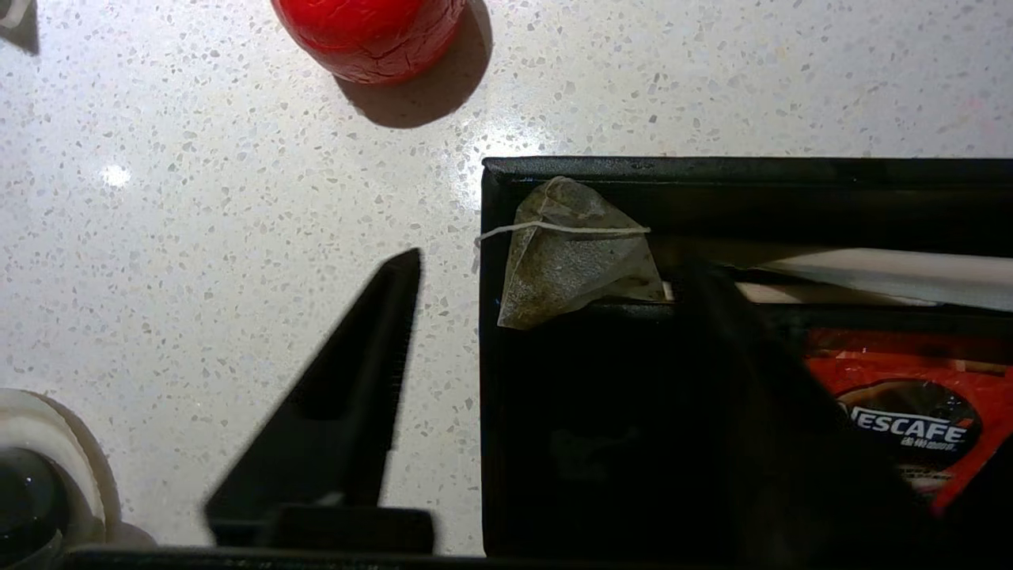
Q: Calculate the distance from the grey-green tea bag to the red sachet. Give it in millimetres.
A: roughly 116mm
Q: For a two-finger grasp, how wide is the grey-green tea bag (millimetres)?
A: roughly 36mm
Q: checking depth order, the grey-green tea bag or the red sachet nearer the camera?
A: the grey-green tea bag
